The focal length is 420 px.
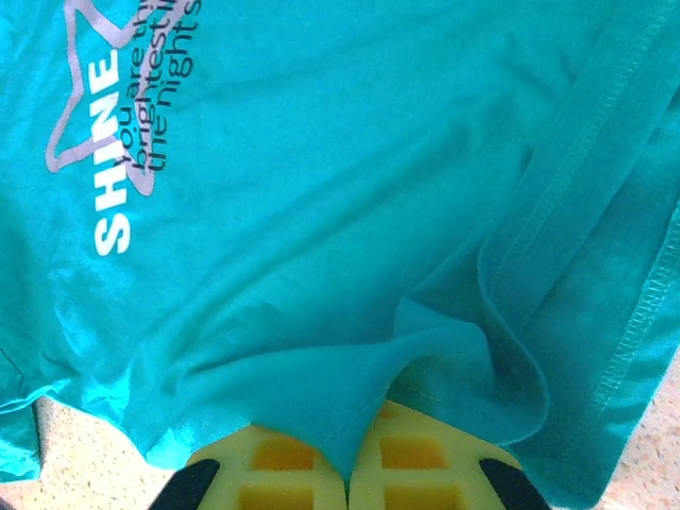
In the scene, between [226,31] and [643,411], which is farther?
[226,31]

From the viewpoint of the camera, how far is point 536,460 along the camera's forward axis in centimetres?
15.8

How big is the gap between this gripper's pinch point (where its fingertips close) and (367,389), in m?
0.011

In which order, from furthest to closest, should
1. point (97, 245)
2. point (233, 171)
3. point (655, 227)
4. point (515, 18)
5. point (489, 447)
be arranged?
point (97, 245)
point (233, 171)
point (515, 18)
point (655, 227)
point (489, 447)

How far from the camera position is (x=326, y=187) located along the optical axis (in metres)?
0.207

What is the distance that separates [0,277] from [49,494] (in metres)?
0.177

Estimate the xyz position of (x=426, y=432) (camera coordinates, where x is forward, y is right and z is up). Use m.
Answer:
(0.071, 0.015, -0.030)

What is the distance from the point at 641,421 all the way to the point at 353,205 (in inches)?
5.63

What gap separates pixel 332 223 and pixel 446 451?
0.485ft

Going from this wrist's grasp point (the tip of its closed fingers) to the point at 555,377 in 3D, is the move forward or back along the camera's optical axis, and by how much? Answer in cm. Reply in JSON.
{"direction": "forward", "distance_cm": 6.5}

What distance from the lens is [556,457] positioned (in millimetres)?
156

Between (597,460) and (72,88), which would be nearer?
(597,460)

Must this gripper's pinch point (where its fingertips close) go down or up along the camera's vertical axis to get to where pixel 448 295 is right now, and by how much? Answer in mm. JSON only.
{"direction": "up", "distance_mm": 19}

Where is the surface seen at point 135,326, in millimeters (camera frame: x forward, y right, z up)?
(268, -133, -44)

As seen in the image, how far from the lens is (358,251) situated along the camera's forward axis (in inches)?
7.77

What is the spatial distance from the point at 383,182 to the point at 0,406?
1.067 ft

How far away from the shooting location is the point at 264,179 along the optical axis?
8.81 inches

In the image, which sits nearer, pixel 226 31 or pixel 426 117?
pixel 426 117

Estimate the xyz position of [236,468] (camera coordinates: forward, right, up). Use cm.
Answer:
(6.1, -1.6, -3.1)

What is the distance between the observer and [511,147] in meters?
0.168

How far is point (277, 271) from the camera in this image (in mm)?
216

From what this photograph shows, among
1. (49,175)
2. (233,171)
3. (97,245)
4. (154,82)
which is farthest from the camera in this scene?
(49,175)

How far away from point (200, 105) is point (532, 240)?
19.7 cm

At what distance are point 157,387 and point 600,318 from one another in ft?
0.777

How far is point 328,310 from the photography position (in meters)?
0.203

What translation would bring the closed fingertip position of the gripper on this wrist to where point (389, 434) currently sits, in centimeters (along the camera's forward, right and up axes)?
(-2.1, 0.7, 0.4)

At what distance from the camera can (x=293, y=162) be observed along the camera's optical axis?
216mm
